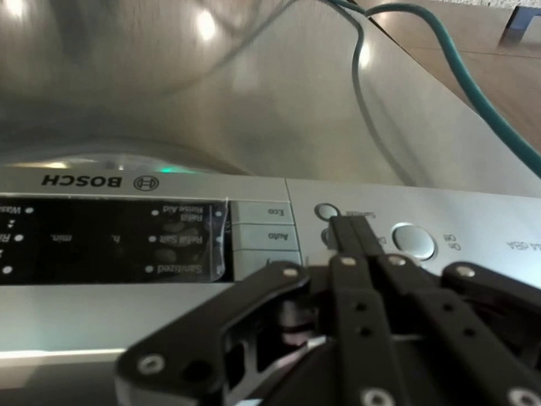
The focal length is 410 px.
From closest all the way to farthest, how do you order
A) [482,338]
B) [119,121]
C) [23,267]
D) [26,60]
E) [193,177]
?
1. [482,338]
2. [23,267]
3. [193,177]
4. [119,121]
5. [26,60]

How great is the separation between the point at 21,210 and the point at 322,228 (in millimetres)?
132

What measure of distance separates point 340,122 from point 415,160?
0.222 feet

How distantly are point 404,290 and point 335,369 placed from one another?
0.038m

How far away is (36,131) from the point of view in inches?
10.46

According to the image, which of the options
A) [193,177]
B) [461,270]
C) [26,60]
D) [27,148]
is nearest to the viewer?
[461,270]

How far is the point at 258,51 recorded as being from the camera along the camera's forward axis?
17.43 inches

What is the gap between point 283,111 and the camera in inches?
13.19

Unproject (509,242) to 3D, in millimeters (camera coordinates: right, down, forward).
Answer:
(122, 20, 210)

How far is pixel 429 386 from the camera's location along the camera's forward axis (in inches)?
3.19

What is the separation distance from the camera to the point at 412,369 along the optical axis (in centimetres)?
8.6

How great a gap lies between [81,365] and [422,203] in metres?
0.174

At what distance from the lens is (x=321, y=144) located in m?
0.300

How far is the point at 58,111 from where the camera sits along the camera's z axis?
29.0cm

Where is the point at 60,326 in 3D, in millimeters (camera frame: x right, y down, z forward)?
(-73, 43, 144)

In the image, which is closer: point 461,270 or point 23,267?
point 461,270

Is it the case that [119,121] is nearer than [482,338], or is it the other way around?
[482,338]

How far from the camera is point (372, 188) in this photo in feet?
0.726

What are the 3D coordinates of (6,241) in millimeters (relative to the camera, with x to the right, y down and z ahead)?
(-106, 15, 166)

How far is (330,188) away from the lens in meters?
0.214

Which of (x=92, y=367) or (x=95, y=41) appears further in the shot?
(x=95, y=41)

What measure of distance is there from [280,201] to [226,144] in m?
0.098
